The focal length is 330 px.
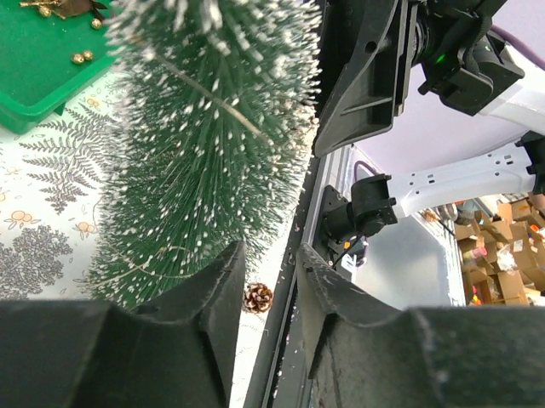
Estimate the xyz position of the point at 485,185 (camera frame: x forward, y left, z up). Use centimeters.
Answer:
(48.3, -31.2, 3.2)

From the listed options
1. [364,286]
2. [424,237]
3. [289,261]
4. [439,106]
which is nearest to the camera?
[364,286]

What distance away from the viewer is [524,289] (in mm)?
2720

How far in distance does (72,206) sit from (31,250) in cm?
6.2

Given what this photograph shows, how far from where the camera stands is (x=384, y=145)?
2.823 ft

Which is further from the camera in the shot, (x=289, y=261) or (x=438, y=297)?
(x=438, y=297)

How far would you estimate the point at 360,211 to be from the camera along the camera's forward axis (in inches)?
21.92

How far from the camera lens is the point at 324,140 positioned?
0.224 metres

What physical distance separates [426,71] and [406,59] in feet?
0.348

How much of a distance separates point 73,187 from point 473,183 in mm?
538

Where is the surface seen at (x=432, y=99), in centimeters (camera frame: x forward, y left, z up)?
(74.3, -35.7, 24.2)

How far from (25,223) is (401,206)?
49.7 centimetres

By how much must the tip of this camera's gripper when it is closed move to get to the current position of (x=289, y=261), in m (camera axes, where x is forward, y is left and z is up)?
(0.416, -0.028, -0.073)

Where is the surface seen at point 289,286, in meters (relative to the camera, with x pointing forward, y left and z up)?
(0.542, -0.026, -0.130)

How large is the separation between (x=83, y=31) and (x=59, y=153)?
0.686ft

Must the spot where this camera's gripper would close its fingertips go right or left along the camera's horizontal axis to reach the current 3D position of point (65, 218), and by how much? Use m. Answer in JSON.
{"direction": "left", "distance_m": 0.227}

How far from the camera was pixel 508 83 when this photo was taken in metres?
0.324

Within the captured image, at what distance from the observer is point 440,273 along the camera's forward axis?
90.5 centimetres

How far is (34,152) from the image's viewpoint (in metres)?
0.370

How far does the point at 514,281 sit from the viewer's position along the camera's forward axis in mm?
2750

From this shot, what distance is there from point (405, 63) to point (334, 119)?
7.4 centimetres

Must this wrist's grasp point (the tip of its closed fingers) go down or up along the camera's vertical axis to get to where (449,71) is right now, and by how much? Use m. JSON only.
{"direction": "up", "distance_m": 0.144}

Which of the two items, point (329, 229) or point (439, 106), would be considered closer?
point (329, 229)

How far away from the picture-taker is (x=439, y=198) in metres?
0.518

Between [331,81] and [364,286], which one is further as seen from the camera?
[331,81]

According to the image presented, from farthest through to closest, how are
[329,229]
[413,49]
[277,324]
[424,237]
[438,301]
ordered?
[424,237], [438,301], [329,229], [277,324], [413,49]

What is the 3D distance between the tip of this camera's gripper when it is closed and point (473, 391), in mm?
117
